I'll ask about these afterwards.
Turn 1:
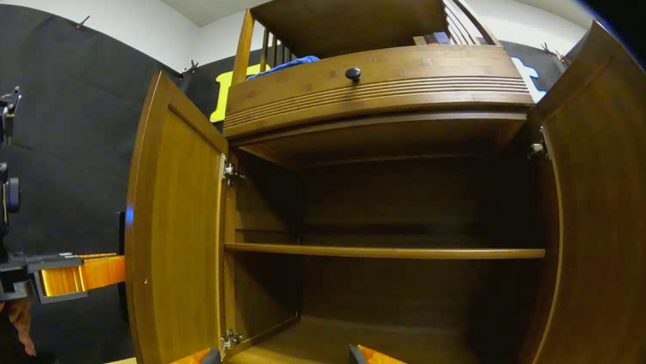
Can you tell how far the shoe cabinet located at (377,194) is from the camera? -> About 28.8 in
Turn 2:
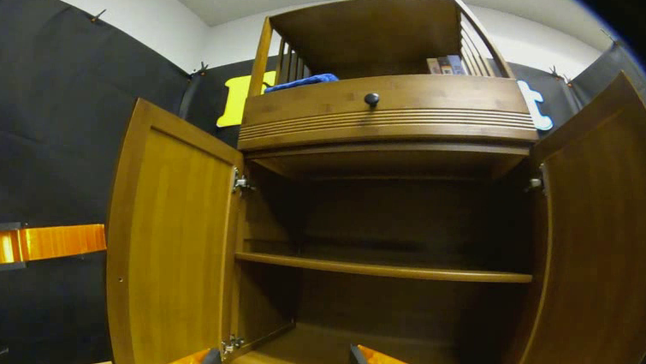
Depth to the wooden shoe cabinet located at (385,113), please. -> About 17.9 in
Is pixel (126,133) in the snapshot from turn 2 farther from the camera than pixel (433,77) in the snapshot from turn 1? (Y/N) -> N
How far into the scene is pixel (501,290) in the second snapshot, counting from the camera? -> About 16.8 in
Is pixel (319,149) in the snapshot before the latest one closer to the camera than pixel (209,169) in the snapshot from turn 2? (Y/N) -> N
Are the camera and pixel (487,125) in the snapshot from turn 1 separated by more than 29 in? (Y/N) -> N
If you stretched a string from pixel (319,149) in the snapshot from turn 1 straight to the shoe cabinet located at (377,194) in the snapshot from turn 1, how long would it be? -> About 9.6 in
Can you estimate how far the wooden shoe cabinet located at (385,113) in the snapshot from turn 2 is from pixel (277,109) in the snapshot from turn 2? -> About 8.5 in
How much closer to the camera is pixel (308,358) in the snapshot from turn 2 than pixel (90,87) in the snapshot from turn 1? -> 9.2 in
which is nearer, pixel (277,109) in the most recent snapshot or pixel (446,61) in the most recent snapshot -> Pixel (277,109) in the most recent snapshot
